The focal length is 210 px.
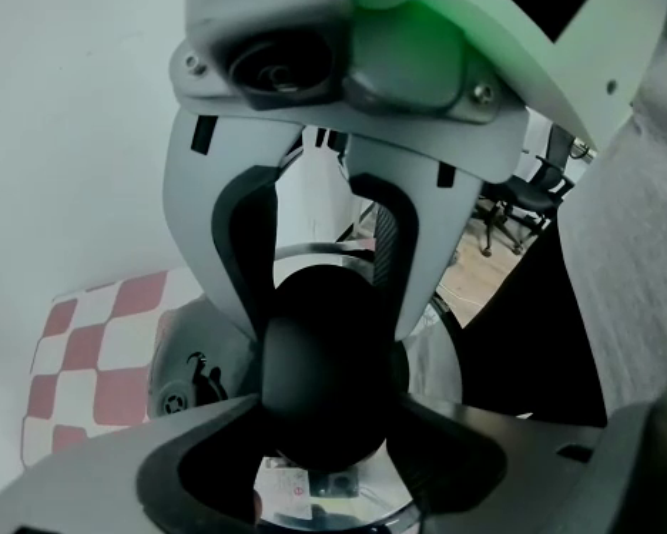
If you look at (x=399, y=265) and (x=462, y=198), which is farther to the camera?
(x=399, y=265)

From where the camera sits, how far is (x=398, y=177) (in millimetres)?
76

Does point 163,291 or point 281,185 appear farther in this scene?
point 281,185

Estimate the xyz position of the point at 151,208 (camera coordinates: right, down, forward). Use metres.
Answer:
(-0.347, -0.123, 0.333)

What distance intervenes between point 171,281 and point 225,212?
0.765 ft

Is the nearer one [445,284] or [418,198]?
[418,198]

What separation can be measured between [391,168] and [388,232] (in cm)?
3.4

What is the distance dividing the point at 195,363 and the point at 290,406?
65 millimetres

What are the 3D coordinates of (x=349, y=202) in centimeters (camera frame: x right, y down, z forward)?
(9.5, -36.8, 121.5)

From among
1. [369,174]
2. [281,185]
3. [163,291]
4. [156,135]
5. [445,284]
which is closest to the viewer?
[369,174]

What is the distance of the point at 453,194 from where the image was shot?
3.07 inches

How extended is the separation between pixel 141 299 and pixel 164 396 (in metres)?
0.219

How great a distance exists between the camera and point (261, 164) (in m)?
0.073

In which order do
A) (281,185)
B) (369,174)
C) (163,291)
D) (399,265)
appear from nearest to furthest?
(369,174) → (399,265) → (163,291) → (281,185)

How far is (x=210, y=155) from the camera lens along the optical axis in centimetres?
7.0

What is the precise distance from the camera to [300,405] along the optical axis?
0.237 feet

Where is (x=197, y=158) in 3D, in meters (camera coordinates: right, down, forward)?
(-0.051, -0.043, 0.070)

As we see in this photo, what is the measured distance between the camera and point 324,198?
2.988ft

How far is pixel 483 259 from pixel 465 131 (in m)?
1.769

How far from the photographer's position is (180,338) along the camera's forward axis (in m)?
0.109

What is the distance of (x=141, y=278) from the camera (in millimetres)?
239

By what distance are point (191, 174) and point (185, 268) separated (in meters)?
0.234

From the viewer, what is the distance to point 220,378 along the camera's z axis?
3.83 inches
